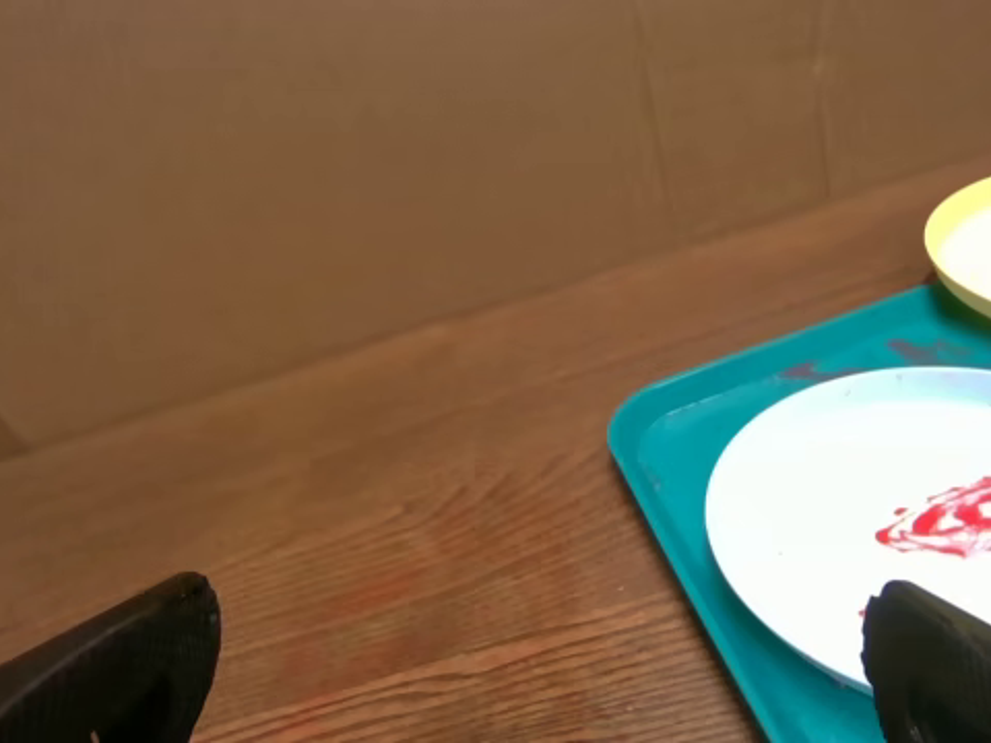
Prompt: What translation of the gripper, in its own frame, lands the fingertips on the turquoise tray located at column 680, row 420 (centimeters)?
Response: Right: 8.0 cm, down: 12.6 cm, forward: 27.3 cm

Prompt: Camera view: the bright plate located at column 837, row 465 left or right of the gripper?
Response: Right

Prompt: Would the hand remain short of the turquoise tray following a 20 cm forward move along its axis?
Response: Yes

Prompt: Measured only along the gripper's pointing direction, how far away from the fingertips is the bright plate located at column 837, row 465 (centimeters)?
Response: 20.1 cm

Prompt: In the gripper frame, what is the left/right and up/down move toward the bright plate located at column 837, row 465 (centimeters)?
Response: Right: 14.3 cm, down: 11.0 cm

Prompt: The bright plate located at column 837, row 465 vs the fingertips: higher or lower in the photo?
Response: Higher

